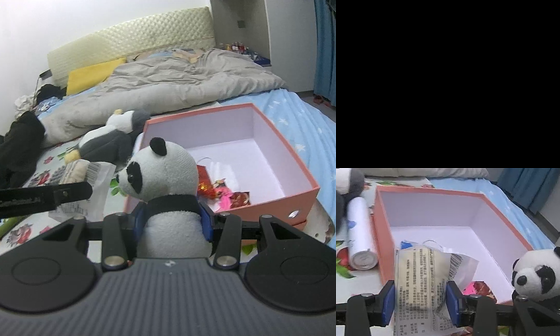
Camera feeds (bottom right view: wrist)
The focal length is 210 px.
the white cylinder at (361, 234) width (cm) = 5.4
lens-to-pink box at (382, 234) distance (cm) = 40.8
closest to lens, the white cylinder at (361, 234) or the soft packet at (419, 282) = soft packet
